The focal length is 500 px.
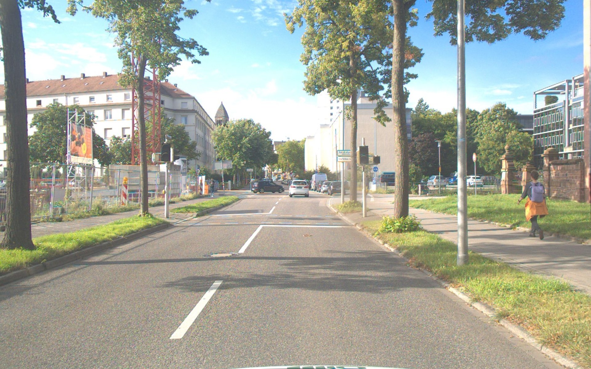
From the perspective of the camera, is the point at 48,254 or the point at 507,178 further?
the point at 507,178

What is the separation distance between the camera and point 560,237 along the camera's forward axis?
12108 mm

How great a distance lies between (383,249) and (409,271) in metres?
3.18

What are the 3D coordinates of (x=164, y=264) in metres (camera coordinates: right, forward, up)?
(-2.68, 9.77, -1.56)

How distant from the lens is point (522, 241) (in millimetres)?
11839

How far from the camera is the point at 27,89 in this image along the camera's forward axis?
9.88m

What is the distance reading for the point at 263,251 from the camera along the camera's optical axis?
1148 centimetres

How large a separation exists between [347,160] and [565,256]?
73.0ft

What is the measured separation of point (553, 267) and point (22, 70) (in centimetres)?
1052

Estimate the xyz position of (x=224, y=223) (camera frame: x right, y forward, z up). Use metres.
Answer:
(-3.07, 20.23, -1.64)

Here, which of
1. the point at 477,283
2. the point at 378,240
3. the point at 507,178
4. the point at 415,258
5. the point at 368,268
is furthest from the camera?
the point at 507,178

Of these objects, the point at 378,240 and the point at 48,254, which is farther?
the point at 378,240

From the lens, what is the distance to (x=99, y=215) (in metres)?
21.2

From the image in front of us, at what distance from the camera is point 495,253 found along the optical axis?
10127 mm

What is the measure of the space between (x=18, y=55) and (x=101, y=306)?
590cm

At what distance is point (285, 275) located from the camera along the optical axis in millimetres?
8504

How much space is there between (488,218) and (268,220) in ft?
28.7

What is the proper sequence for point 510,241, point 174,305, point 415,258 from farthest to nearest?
point 510,241 > point 415,258 > point 174,305

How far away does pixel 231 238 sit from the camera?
47.1 ft

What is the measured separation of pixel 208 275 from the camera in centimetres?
843

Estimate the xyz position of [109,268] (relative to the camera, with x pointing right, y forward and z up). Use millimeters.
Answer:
(-3681, 9566, -1593)

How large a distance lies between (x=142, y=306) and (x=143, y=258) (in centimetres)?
451

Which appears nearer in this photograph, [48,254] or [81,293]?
[81,293]
